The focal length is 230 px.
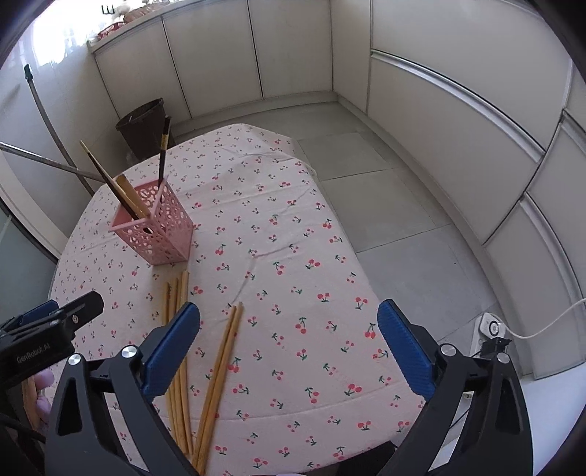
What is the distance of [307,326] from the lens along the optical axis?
0.23 metres

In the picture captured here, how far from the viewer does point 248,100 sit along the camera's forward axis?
3.366 feet

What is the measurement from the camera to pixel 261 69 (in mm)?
893

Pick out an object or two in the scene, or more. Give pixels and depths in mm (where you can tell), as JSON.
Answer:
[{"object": "white power strip", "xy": [490, 330]}, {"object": "basket", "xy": [157, 227], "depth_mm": 225}]

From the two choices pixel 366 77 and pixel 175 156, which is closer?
pixel 175 156

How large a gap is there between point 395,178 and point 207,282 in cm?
72.4

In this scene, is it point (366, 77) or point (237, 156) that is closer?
point (237, 156)

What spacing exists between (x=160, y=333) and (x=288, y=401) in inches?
6.75

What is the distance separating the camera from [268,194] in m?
0.35

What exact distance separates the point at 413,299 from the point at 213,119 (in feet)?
4.06

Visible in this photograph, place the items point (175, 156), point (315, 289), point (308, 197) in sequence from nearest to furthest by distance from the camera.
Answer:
point (315, 289)
point (308, 197)
point (175, 156)

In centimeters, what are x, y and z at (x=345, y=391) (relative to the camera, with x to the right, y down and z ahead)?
(5.7, 15.0, 18.7)

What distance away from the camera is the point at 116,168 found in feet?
2.66

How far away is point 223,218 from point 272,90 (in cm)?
103.0

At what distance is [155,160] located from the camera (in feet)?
1.50

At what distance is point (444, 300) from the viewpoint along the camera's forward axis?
46.9 cm

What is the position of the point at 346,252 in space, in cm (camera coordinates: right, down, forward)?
(7.2, 1.3, 28.0)

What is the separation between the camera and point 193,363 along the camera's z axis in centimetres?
21.4
